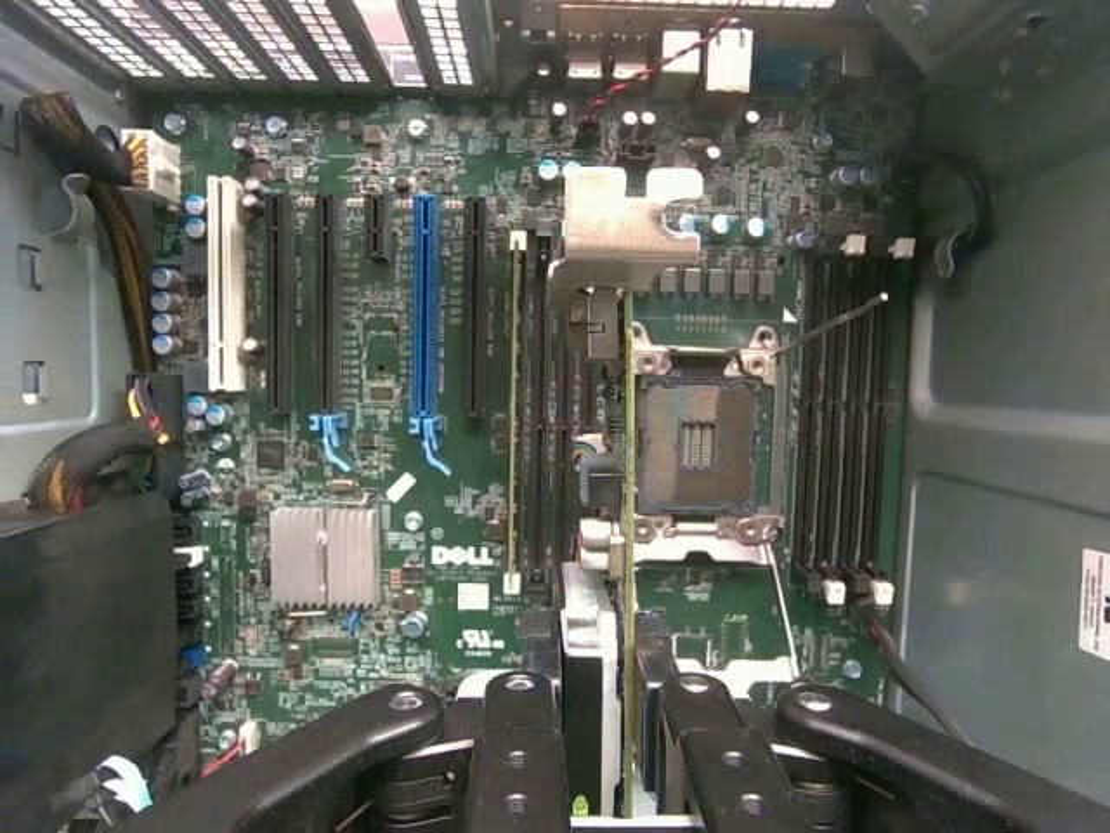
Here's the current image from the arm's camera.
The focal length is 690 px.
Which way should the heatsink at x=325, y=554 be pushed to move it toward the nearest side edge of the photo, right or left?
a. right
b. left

b

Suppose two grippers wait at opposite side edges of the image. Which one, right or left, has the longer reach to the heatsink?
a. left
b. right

b

